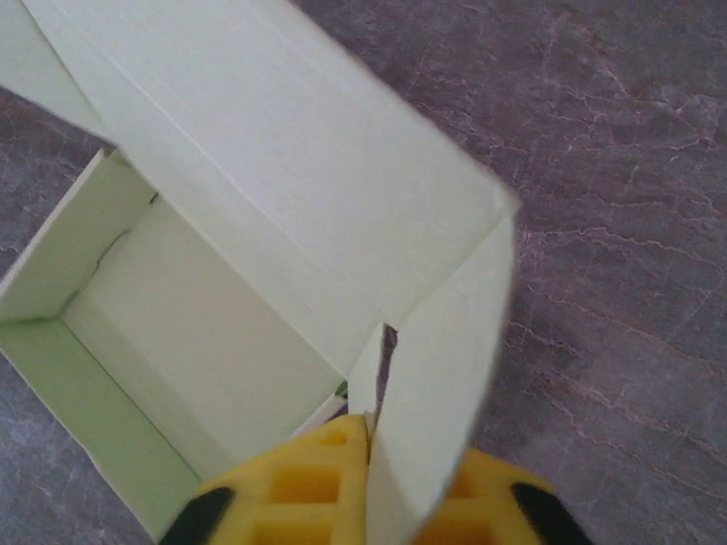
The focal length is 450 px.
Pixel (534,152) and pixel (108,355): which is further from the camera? pixel (108,355)
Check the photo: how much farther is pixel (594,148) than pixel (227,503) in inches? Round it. 5
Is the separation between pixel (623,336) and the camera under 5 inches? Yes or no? no
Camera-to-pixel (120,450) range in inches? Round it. 8
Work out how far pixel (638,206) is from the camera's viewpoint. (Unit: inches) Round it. 7
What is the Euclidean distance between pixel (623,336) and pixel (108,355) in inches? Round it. 10
